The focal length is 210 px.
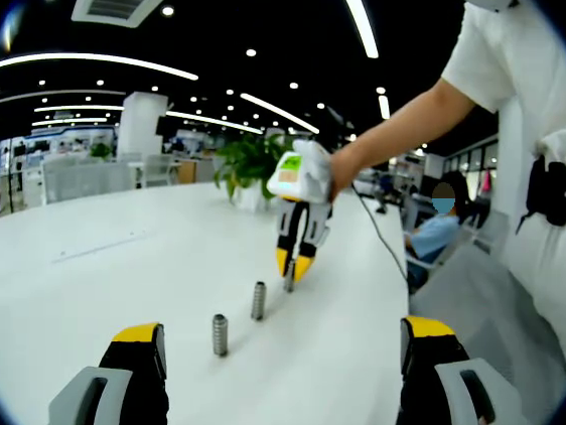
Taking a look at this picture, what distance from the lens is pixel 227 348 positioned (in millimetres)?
194

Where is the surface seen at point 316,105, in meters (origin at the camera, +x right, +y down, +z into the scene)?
(0.892, -2.835, 5.092)

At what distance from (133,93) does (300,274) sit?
6.11 meters

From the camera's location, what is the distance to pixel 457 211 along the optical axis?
91.8cm

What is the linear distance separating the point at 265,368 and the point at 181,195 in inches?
34.62

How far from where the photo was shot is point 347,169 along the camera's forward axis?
30.5 centimetres

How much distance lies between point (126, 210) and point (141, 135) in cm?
510.4

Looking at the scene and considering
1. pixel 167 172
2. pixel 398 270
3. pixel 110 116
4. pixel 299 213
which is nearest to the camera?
pixel 299 213

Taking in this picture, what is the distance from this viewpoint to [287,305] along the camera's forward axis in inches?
11.85

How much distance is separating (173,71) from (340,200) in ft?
13.38

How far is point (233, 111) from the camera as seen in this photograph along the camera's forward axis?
221.87 inches

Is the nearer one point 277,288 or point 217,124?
point 277,288

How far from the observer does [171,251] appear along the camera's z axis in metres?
0.40

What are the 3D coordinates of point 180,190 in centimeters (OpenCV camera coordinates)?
(-52.3, -11.6, 100.6)

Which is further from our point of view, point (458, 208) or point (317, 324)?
point (458, 208)

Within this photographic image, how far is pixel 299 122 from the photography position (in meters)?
5.61

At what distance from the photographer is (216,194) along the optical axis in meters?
1.02

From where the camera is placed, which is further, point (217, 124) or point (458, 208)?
point (217, 124)

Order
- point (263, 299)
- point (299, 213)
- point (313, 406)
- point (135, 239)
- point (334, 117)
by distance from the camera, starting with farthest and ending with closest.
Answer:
point (334, 117), point (135, 239), point (299, 213), point (263, 299), point (313, 406)

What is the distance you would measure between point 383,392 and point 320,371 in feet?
0.26

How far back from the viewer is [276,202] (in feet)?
3.33

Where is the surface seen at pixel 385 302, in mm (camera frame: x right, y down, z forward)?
(186, 160, 330)

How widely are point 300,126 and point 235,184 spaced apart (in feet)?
18.12
